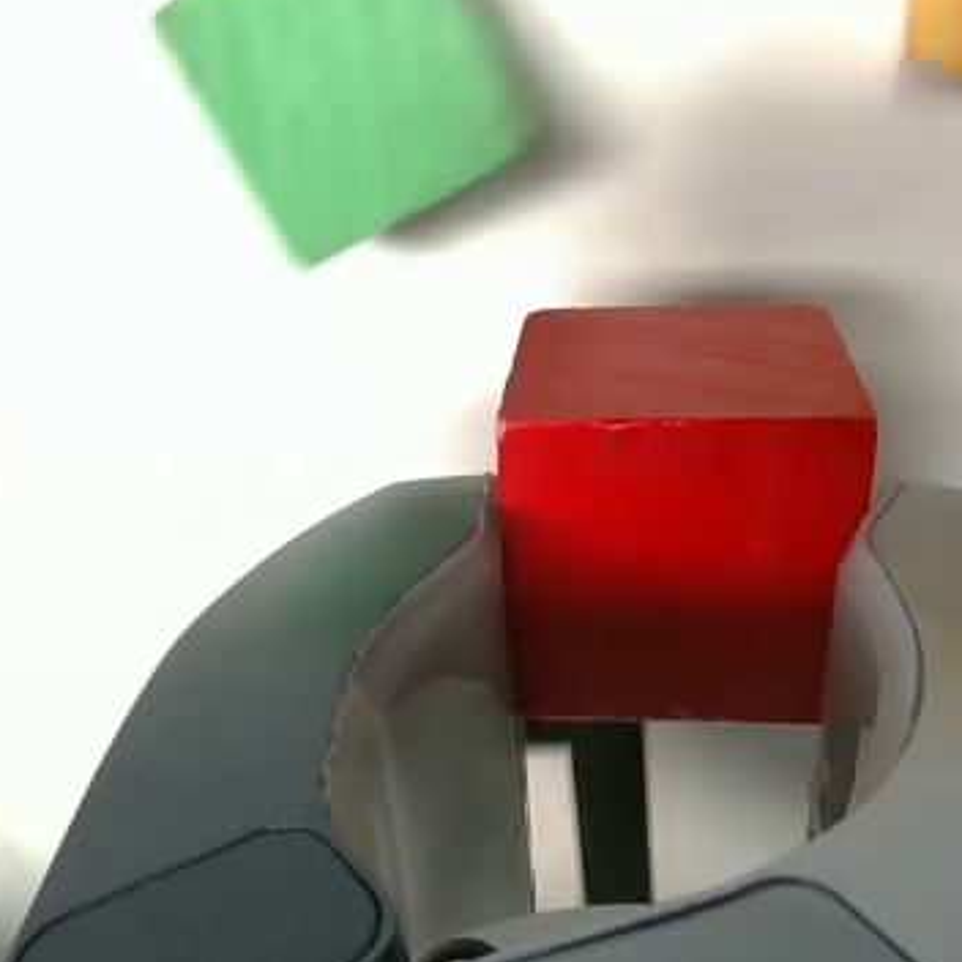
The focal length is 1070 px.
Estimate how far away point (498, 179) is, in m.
0.188
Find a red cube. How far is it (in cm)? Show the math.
Location: (684, 512)
Edges: (499, 524), (867, 513)
Apparent size = sqrt((867 - 499)^2 + (524 - 513)^2) = 368 px
Actual size ≈ 3.8 cm
Distance from the camera = focal length * actual size / apparent size = 1070 * 3.8 / 368 = 11.0 cm
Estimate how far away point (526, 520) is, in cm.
11.3
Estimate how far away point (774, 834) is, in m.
0.256
